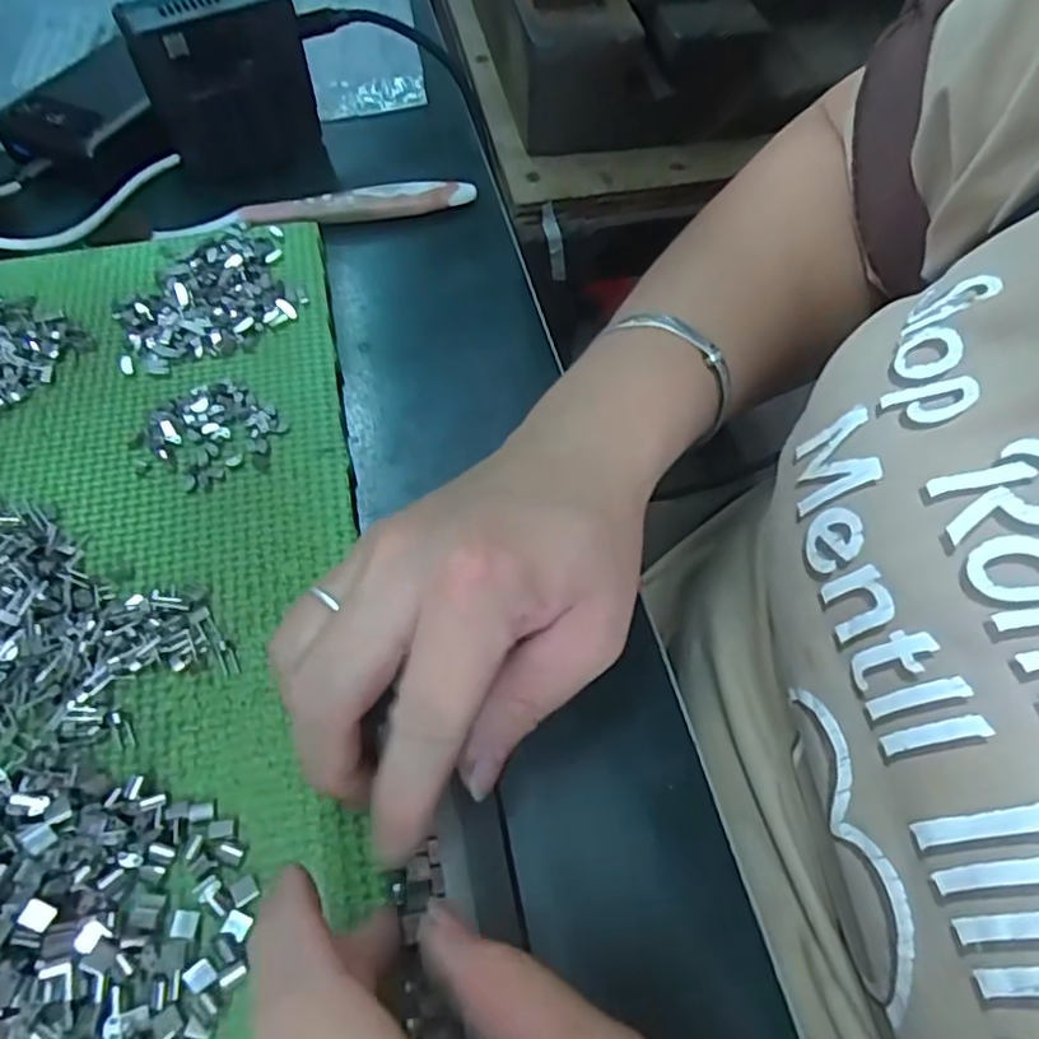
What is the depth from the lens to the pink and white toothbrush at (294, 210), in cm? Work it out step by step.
Opposite edges: (155, 232), (477, 192)
True size parallel to the image plane: about 15.6 cm
Size in pixels = sqrt((477 - 155)^2 + (232 - 192)^2) = 324 px
Focal length: about 720 px
Distance from the camera = focal length * true size / size in pixels = 720 * 15.6 / 324 = 34.7 cm
